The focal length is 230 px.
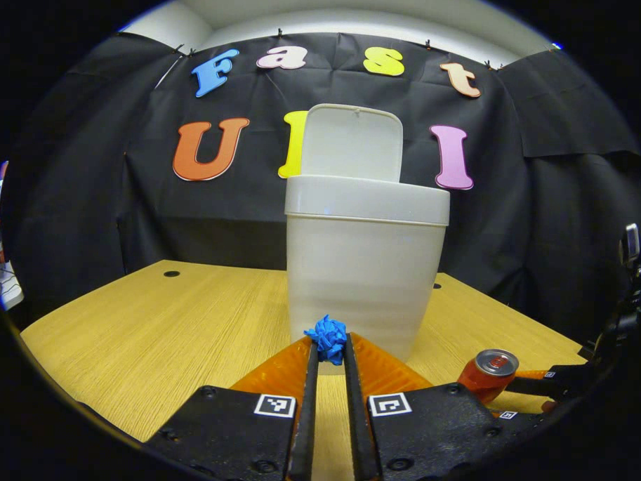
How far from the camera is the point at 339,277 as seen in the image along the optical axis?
230 millimetres

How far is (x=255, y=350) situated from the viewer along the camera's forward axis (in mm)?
305

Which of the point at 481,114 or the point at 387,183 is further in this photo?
the point at 481,114

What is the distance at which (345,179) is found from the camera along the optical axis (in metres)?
0.21

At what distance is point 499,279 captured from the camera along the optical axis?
2.249 ft

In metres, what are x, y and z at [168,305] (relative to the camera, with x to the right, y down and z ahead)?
(-0.336, 0.158, 0.392)

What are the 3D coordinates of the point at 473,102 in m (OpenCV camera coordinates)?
(0.664, -0.708, 0.630)

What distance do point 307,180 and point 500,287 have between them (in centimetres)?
96.8

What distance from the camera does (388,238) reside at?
22.0cm

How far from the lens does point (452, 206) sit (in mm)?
723

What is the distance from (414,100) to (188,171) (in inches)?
36.48

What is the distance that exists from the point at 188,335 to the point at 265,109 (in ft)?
2.68

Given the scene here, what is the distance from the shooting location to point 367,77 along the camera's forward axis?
0.66 metres

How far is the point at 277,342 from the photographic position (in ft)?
1.11

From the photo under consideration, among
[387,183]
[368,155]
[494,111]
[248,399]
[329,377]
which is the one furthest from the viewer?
[494,111]

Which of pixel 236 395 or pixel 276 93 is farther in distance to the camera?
pixel 276 93

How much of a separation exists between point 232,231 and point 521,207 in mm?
1109

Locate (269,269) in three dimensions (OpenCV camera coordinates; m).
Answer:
(-0.176, 0.115, 0.756)

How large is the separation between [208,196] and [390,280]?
0.70 meters

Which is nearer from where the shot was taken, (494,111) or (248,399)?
(248,399)

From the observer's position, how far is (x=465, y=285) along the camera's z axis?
59.5cm

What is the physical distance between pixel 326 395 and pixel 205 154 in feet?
2.82

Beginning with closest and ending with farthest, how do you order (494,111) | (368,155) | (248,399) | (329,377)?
(248,399)
(329,377)
(368,155)
(494,111)
